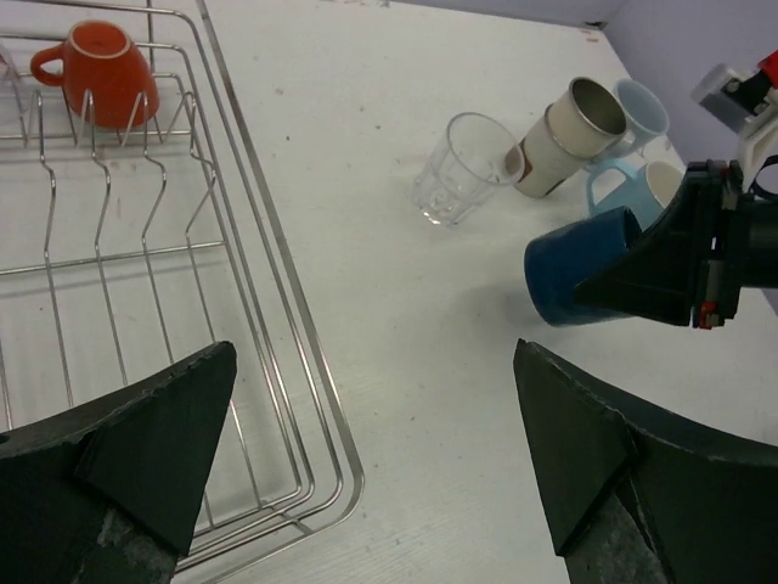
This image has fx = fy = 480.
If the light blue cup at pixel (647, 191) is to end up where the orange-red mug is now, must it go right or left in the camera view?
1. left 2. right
1
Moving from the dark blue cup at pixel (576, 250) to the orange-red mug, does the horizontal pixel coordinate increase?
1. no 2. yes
1
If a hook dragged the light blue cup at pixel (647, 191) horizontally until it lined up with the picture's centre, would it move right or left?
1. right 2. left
2
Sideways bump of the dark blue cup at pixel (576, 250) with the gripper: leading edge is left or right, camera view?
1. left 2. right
2
